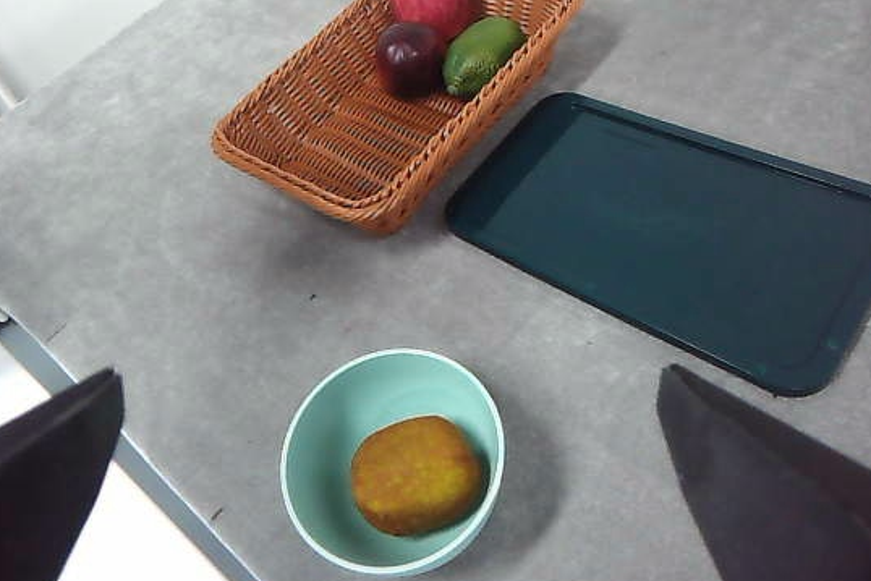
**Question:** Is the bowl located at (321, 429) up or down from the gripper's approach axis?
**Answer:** Shift down.

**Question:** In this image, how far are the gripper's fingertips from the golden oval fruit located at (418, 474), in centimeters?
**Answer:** About 28.2 cm straight-line.

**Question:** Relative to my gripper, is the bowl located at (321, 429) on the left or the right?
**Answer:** Going by the photo, left.

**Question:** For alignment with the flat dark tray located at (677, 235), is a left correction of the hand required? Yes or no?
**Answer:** no

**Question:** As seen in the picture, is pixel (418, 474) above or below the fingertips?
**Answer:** In the picture, pixel (418, 474) is below the fingertips.

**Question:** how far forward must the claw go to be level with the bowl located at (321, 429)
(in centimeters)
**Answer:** 23.5 cm forward.

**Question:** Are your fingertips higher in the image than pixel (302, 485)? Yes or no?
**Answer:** Yes.

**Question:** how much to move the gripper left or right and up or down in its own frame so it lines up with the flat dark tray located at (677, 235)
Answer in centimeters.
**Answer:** Go 18.9 cm right and 11.6 cm down.

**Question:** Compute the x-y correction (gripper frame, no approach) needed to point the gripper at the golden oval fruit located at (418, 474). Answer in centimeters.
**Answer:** It's 1.4 cm right and 19.4 cm down.

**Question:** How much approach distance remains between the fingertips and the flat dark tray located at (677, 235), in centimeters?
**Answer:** I'd say 34.1 cm.

